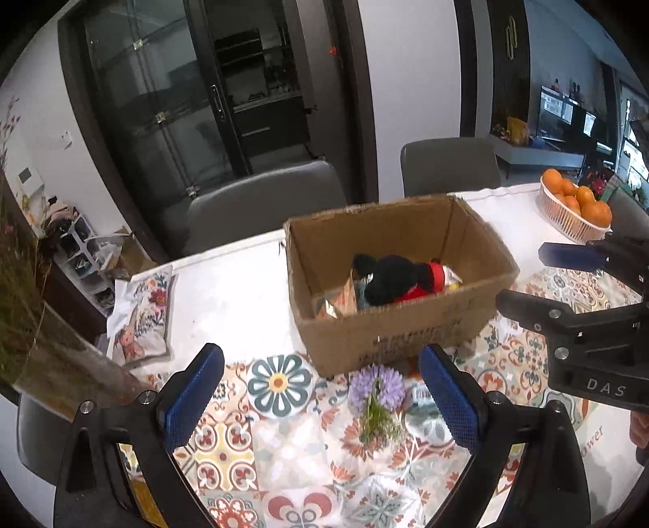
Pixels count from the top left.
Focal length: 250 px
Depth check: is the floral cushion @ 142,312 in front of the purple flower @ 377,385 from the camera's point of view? No
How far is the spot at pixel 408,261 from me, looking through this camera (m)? 0.319 m
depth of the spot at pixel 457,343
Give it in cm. 30.0 cm
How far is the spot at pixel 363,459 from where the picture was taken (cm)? 23.4 cm
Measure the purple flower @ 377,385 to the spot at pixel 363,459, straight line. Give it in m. 0.097 m
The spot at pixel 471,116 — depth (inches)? 80.9 in
